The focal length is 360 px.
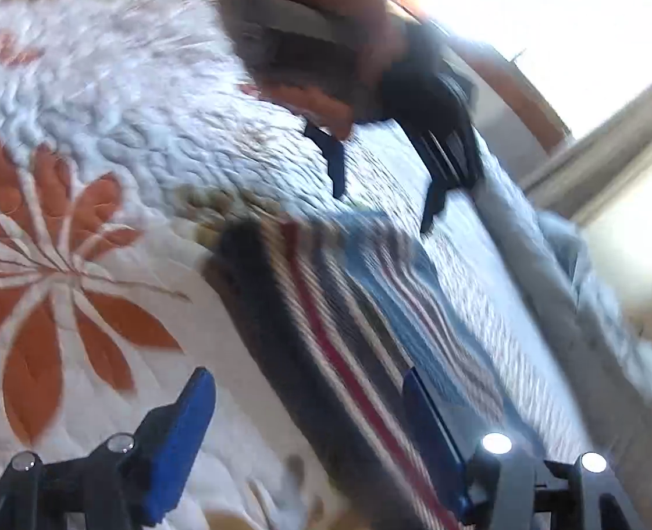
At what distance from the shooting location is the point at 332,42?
6.28 inches

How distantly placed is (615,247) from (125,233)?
2.011 m

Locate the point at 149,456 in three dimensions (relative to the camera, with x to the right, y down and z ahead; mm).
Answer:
(-39, 43, 65)

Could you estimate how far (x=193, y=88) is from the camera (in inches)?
11.89

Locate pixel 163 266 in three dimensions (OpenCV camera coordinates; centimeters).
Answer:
(-8.3, 0.0, 17.1)

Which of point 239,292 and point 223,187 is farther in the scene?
point 223,187

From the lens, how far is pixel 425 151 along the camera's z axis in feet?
0.777

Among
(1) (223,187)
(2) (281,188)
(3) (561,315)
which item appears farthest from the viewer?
(3) (561,315)

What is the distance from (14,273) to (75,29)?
279mm

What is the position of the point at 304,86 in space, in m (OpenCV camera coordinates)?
(-0.011, -0.095, 0.174)

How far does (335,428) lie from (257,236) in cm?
10.6

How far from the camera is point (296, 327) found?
17.5 centimetres

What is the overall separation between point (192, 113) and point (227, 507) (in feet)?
0.949

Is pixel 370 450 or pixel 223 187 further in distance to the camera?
pixel 223 187

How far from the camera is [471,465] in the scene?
68 millimetres

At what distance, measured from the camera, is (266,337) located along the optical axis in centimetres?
17.8

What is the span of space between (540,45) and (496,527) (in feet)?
7.191

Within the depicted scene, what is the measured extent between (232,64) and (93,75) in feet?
0.740

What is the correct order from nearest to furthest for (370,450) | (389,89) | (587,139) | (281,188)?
(370,450) → (389,89) → (281,188) → (587,139)

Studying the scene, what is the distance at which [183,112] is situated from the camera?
0.873 feet

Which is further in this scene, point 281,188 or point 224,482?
point 281,188

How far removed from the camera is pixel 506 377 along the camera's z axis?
1.384 feet

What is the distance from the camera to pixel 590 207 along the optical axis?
4.427 feet
